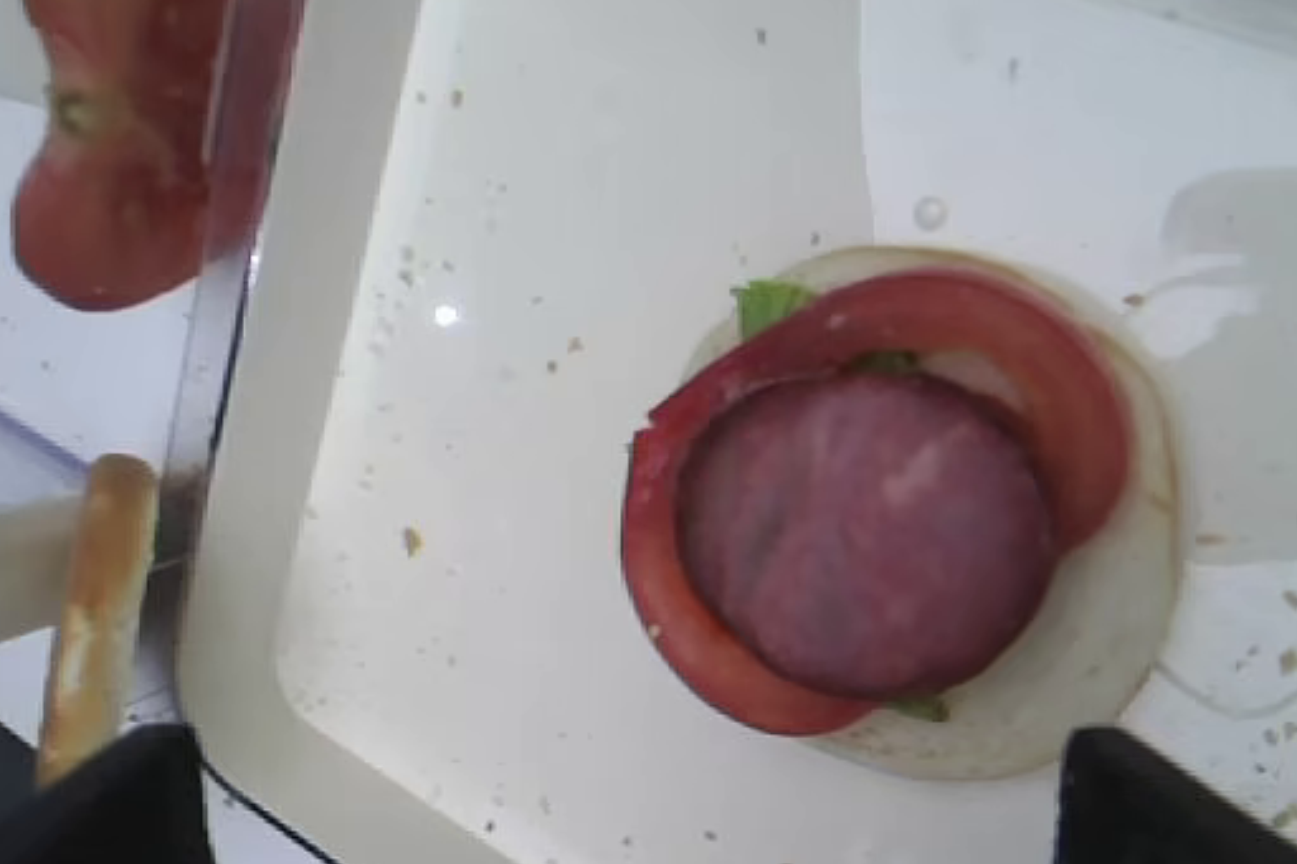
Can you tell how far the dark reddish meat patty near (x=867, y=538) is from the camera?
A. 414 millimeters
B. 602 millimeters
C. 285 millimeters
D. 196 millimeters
D
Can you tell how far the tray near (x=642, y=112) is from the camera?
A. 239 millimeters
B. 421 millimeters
A
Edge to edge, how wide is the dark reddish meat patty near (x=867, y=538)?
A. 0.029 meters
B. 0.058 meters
B
